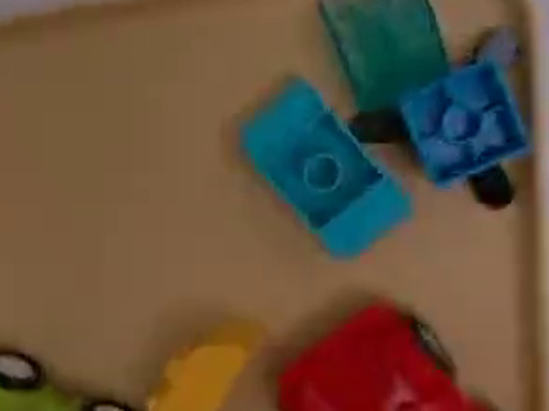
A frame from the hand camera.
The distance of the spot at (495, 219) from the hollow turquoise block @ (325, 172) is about 2.6 inches.
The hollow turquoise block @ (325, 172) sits 10.4 inches from the camera.
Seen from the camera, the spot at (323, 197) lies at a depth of 10.4 inches.
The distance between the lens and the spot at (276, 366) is 11.6 inches.
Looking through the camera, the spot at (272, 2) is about 11.0 inches away.
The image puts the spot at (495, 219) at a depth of 11.0 inches.
